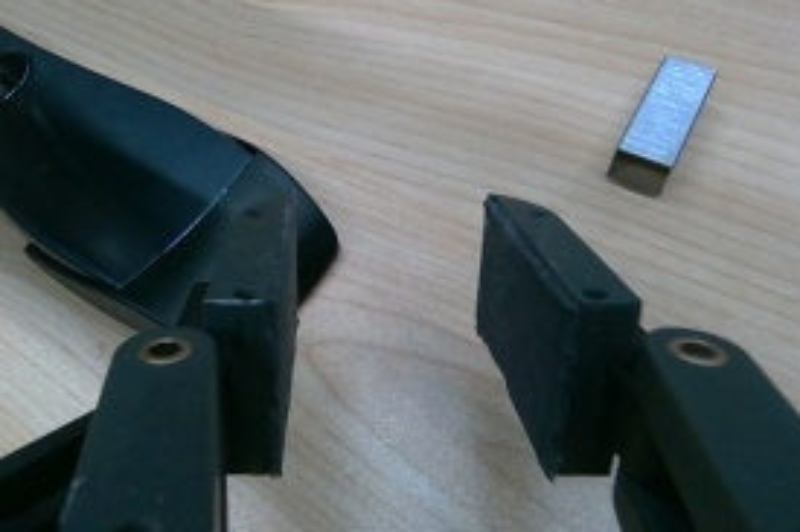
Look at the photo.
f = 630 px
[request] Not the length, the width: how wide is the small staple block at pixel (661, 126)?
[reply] To fit around the small staple block at pixel (661, 126), the fingers should spread 1.2 cm.
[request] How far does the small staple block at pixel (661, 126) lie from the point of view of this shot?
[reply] As far as I can tell, the small staple block at pixel (661, 126) is 14.4 cm from the camera.
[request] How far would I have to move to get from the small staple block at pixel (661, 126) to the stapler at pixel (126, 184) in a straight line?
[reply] The segment joining the small staple block at pixel (661, 126) and the stapler at pixel (126, 184) has a length of 12.3 cm.
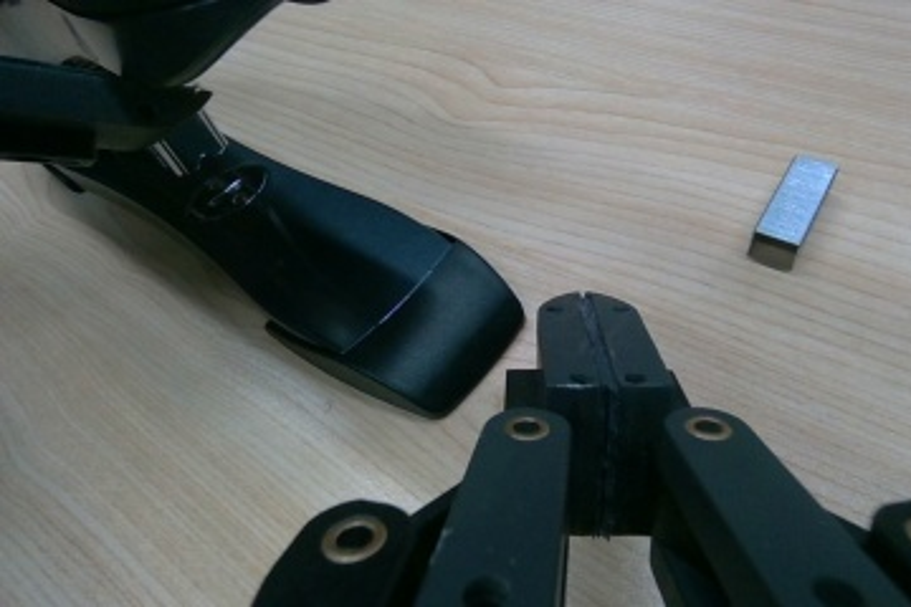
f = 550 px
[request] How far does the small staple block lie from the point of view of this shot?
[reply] As far as I can tell, the small staple block is 14.8 cm from the camera.
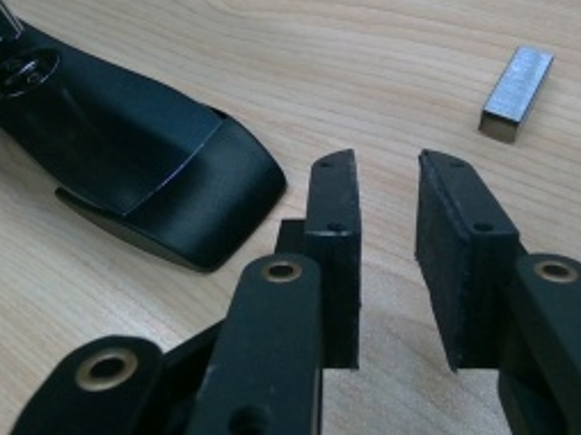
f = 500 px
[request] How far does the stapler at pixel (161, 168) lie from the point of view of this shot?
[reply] As far as I can tell, the stapler at pixel (161, 168) is 14.8 cm from the camera.
